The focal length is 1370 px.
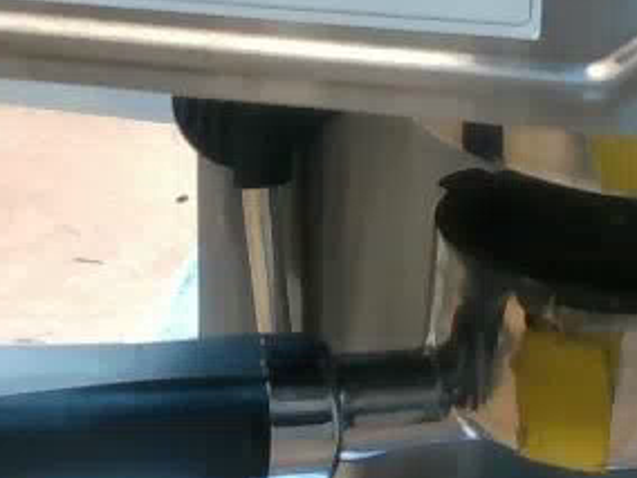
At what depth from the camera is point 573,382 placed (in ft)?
0.767

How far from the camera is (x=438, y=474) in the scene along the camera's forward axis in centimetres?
33.4

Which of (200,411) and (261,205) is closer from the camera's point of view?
(200,411)

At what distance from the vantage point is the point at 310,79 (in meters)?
0.165

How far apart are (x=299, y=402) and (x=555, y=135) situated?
78 mm

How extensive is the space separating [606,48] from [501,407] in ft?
0.335

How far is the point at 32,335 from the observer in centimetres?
53.0

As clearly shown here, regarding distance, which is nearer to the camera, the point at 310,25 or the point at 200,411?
the point at 310,25

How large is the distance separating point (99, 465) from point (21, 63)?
0.262 feet

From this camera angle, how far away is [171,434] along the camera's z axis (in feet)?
0.760

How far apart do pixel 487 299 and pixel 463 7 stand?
0.090 m

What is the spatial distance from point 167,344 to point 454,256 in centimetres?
5.2

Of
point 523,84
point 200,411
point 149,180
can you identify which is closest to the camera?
point 523,84

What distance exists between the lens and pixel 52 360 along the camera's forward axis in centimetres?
23.3

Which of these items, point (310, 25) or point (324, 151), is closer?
point (310, 25)

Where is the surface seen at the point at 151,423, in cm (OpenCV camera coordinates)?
(-2.7, 3.1, 23.0)

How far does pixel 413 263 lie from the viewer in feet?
1.013

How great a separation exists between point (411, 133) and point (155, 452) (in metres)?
0.096

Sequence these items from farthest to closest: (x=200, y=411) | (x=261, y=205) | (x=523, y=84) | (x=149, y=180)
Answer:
(x=149, y=180)
(x=261, y=205)
(x=200, y=411)
(x=523, y=84)

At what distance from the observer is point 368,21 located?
160mm

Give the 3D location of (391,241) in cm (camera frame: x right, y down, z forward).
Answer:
(1.6, 0.0, 30.8)

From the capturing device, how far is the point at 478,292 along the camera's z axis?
0.782ft

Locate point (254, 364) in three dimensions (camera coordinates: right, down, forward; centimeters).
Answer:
(-1.1, 2.2, 23.7)
